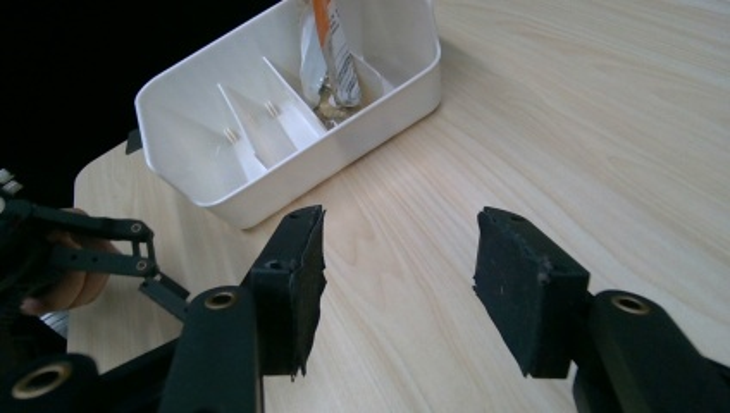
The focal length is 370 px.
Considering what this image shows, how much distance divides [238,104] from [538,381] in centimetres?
33.8

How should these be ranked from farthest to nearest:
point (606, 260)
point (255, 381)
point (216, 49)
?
point (216, 49)
point (606, 260)
point (255, 381)

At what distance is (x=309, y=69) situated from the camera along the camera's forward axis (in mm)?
301

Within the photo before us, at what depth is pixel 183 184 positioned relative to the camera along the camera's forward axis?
0.279 meters

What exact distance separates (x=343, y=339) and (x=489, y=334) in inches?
3.51

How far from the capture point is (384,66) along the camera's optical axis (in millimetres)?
382

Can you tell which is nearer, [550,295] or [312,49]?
[550,295]

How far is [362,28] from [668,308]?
34.1 centimetres

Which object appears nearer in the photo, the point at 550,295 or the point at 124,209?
the point at 550,295

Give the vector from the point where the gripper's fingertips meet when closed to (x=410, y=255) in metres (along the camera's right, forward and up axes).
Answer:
(0.023, 0.143, -0.024)

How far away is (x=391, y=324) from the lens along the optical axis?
0.233 m

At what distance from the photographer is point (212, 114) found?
36.6cm

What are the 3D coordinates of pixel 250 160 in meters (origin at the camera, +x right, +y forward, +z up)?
(-0.110, 0.365, 0.046)

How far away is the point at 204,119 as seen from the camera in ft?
1.201

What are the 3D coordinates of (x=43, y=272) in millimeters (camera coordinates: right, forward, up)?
(-171, 198, -35)

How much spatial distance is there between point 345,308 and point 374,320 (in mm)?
22

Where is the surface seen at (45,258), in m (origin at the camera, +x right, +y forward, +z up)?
(-0.169, 0.197, -0.027)

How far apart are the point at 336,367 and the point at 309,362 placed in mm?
19

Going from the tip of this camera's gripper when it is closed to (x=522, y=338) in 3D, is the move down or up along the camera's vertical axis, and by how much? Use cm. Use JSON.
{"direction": "down", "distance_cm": 2.0}

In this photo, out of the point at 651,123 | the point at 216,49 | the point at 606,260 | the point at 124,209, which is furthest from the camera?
the point at 124,209

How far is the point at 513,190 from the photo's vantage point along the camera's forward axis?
0.259 meters

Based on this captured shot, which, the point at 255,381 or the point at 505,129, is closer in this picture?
the point at 255,381

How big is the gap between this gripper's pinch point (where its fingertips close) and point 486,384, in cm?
13.4

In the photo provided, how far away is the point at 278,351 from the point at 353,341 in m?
0.169

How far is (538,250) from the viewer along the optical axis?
78 mm

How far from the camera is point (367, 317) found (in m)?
0.240

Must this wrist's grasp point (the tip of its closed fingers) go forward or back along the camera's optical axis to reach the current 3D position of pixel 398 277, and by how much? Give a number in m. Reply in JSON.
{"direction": "forward", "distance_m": 0.137}
